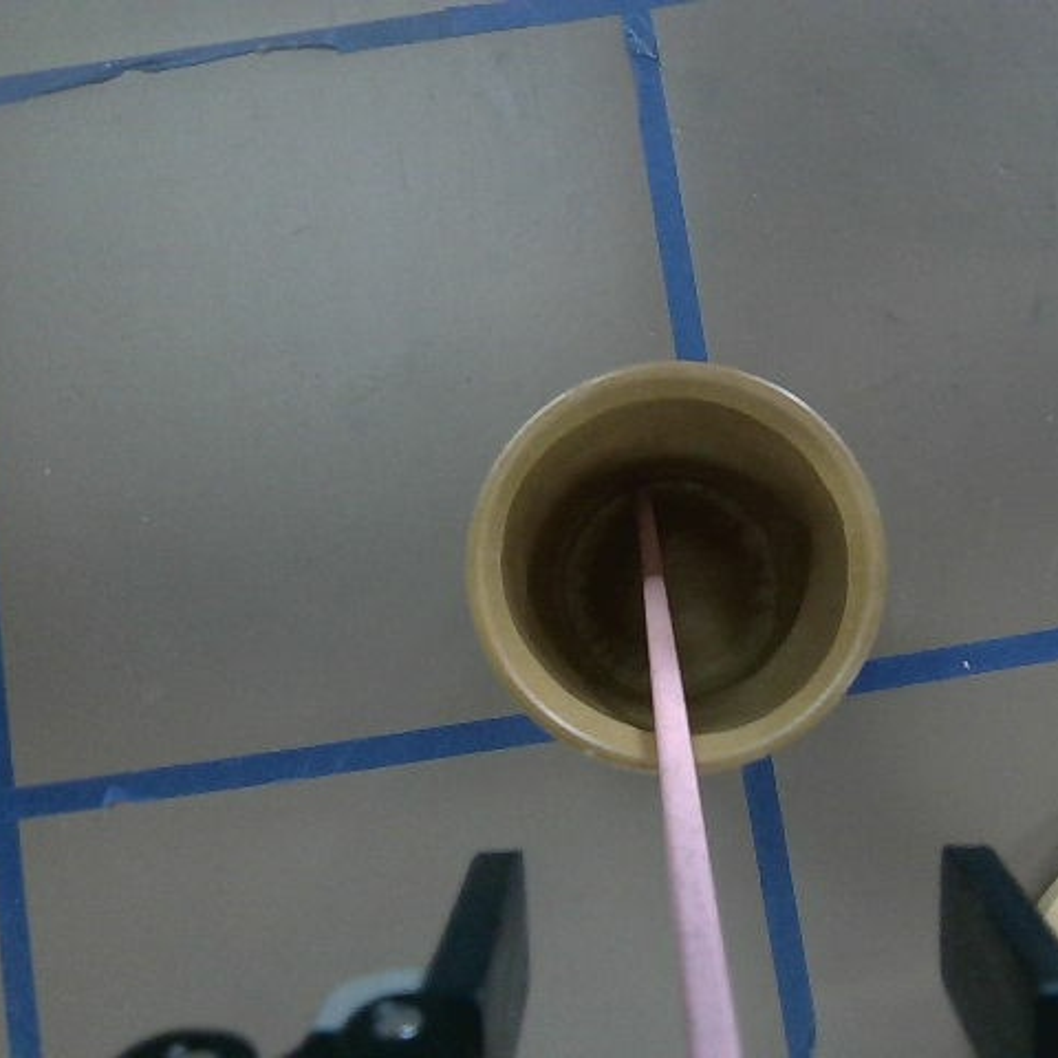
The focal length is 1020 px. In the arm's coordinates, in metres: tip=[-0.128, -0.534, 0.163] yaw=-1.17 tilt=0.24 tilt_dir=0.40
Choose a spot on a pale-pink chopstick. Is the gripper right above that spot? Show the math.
Pale-pink chopstick: pixel (706, 986)
Going straight down, the gripper lands at: (732, 905)
Offset right in the image ≈ -0.004 m
Offset up in the image ≈ -0.008 m
Image right, in the arm's axes = (cos(yaw), sin(yaw)) = (cos(-1.17), sin(-1.17)) = (0.390, -0.921)
Image up, in the arm's axes = (-sin(yaw), cos(yaw)) = (0.921, 0.390)
Move = offset right × image right + offset up × image up = -0.004 × (0.390, -0.921) + (-0.008) × (0.921, 0.390) = (-0.009, 0.001) m
Goal = tip + move = (-0.128, -0.534) + (-0.009, 0.001) = (-0.137, -0.533) m
Length of the move = √((-0.009)² + 0.001²) = 0.009 m
Lined up (within 0.02 m)? 0.009 < 0.02, so yes
